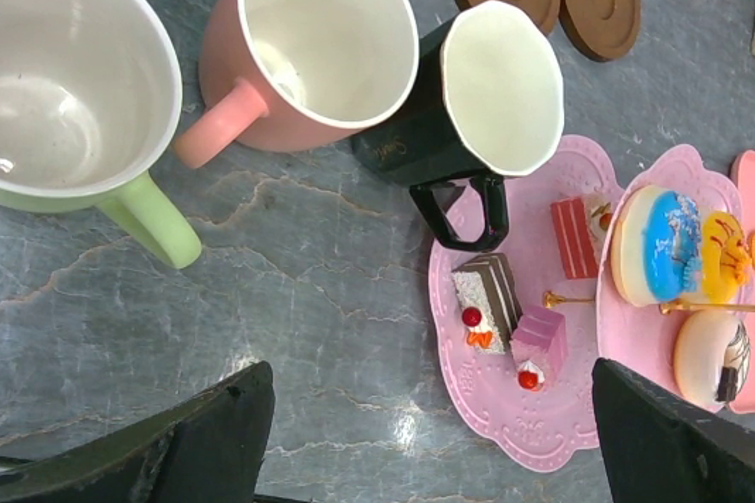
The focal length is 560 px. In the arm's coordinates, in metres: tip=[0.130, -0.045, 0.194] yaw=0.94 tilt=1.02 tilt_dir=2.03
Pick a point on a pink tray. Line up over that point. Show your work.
Pink tray: at (540, 427)
Where the gripper would land: (223, 339)
Error right in the image ≈ 0.242 m
Error up in the image ≈ -0.080 m
Image right, in the arm's axes = (cos(yaw), sin(yaw)) = (cos(0.94), sin(0.94)) = (0.590, 0.808)
Image up, in the arm's axes = (-sin(yaw), cos(yaw)) = (-0.808, 0.590)
Move = error right · image right + error up · image up = 0.242 · (0.590, 0.808) + (-0.080) · (-0.808, 0.590) = (0.207, 0.148) m
Target = tip + move = (0.130, -0.045) + (0.207, 0.148) = (0.337, 0.103) m
Distance to move = √(0.207² + 0.148²) = 0.254 m
Lined up already (within 0.02 m)? 0.254 ≥ 0.02, so no
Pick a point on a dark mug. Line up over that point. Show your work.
Dark mug: at (481, 119)
Where the gripper would land: (223, 339)
Error right in the image ≈ 0.129 m
Error up in the image ≈ 0.127 m
Image right, in the arm's axes = (cos(yaw), sin(yaw)) = (cos(0.94), sin(0.94)) = (0.590, 0.808)
Image up, in the arm's axes = (-sin(yaw), cos(yaw)) = (-0.808, 0.590)
Move = error right · image right + error up · image up = 0.129 · (0.590, 0.808) + 0.127 · (-0.808, 0.590) = (-0.027, 0.179) m
Target = tip + move = (0.130, -0.045) + (-0.027, 0.179) = (0.103, 0.134) m
Distance to move = √((-0.027)² + 0.179²) = 0.181 m
Lined up already (within 0.02 m)? 0.181 ≥ 0.02, so no
